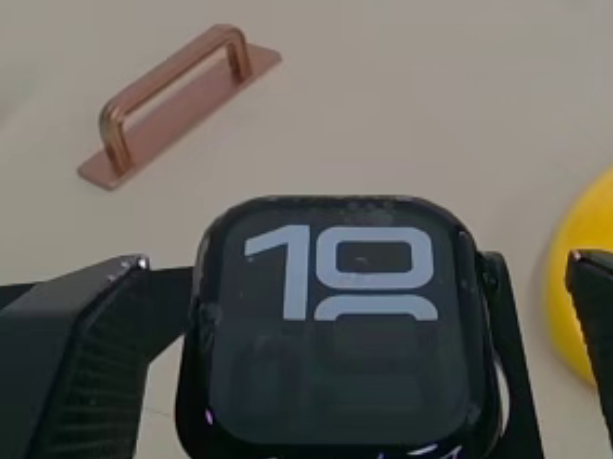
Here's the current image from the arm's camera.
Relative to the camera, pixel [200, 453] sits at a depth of 9 cm.
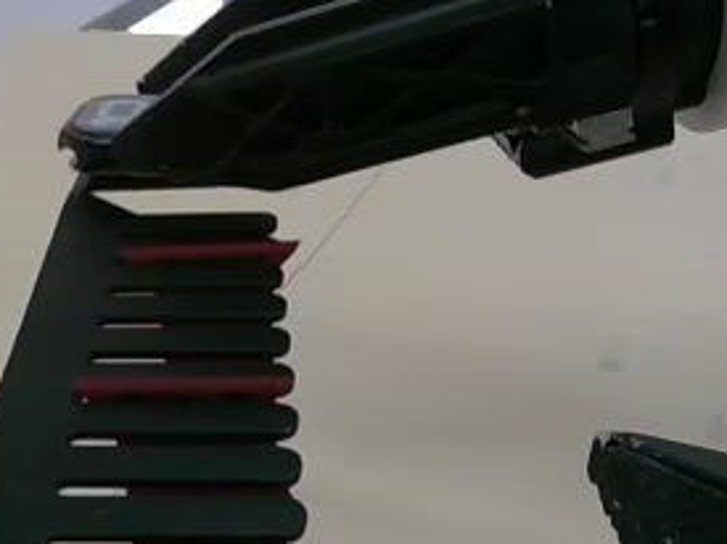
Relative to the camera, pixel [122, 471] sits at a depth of 13 cm.
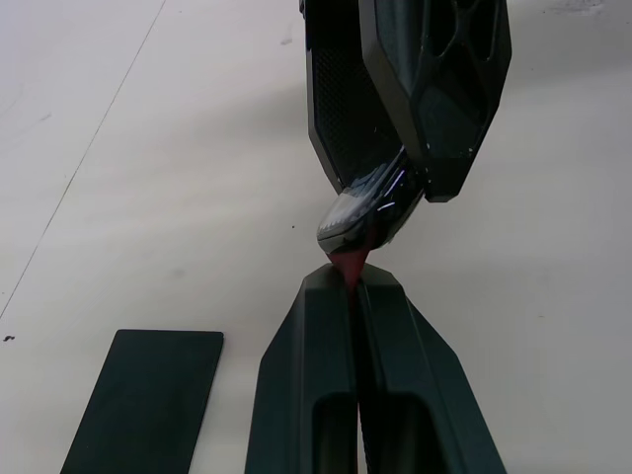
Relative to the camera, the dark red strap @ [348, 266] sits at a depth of 8 cm.
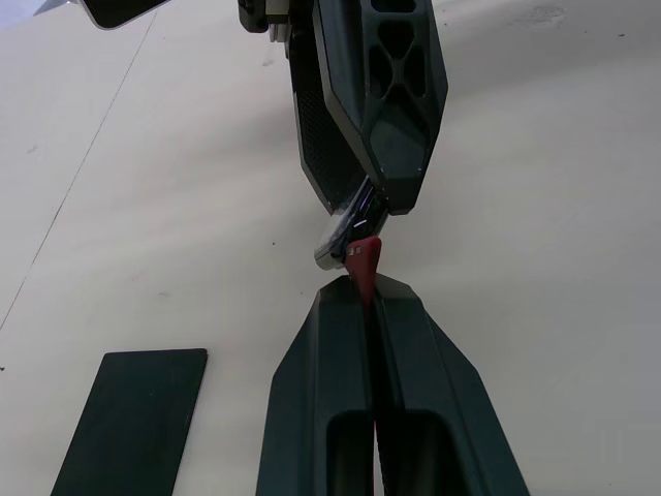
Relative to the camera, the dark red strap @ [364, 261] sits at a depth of 8 cm.
